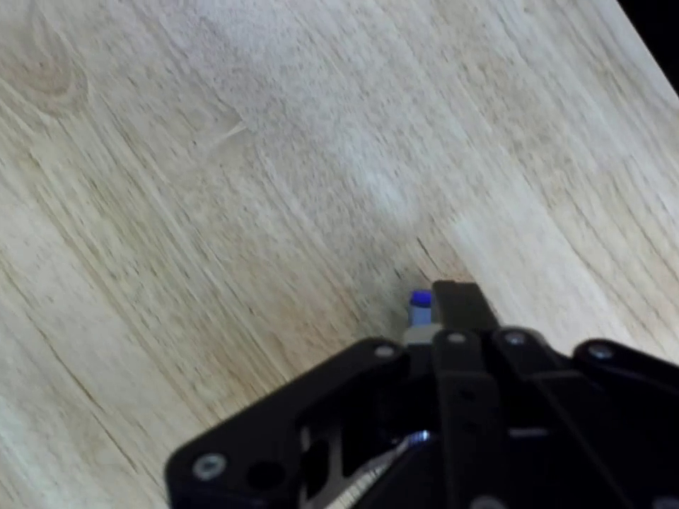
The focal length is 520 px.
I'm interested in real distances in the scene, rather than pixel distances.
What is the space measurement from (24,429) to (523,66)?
1.054 feet

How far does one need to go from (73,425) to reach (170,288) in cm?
9.0

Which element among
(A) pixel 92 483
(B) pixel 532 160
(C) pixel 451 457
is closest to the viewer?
(C) pixel 451 457

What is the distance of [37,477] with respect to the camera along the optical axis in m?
0.284

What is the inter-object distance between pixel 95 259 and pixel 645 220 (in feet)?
0.934

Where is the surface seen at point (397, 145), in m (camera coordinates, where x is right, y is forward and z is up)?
(0.030, 0.264, 0.056)

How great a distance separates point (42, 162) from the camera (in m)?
0.273

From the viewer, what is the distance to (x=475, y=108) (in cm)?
26.1

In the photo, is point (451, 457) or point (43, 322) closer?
point (451, 457)

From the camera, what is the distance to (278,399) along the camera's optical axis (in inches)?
4.07

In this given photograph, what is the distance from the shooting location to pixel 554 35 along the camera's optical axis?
258 mm

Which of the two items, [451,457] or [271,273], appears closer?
[451,457]

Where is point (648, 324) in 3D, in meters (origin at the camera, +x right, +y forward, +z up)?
(0.161, 0.263, -0.036)

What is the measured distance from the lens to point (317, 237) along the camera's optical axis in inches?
10.59

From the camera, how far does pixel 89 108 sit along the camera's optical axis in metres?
0.270

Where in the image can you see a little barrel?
(421,311)

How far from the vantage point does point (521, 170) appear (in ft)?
0.860

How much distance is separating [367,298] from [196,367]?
9.7cm
